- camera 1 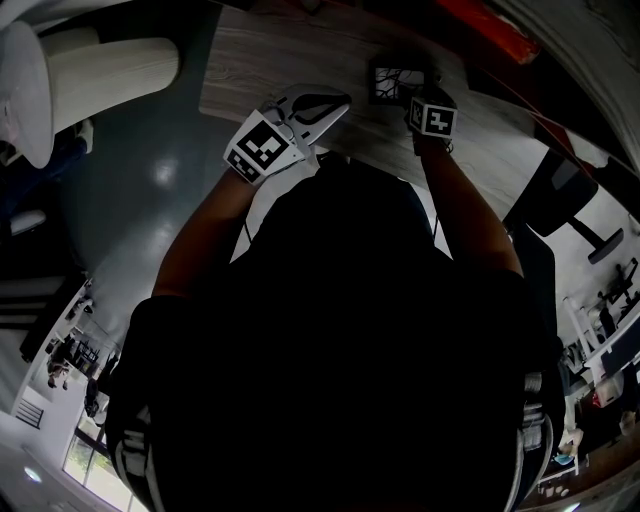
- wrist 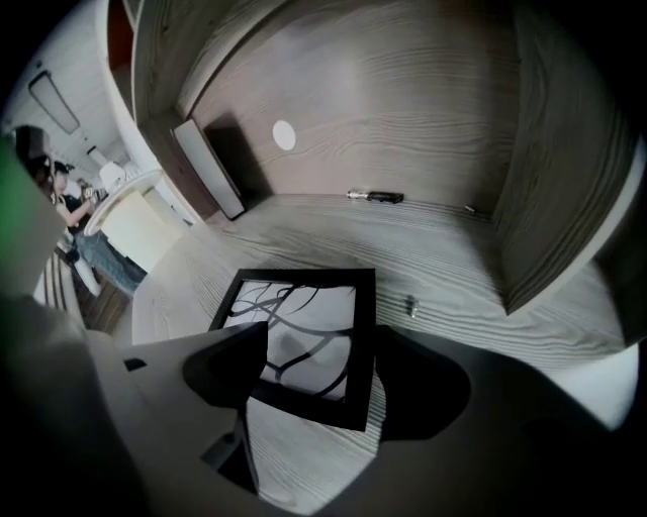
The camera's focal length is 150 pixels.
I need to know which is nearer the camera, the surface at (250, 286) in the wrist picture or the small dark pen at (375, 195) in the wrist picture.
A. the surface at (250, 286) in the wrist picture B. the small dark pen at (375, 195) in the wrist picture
A. the surface at (250, 286) in the wrist picture
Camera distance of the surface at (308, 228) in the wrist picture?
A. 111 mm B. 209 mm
B. 209 mm
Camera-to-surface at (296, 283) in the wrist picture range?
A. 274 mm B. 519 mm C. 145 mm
C. 145 mm
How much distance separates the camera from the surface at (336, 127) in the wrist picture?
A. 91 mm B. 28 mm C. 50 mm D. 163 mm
D. 163 mm
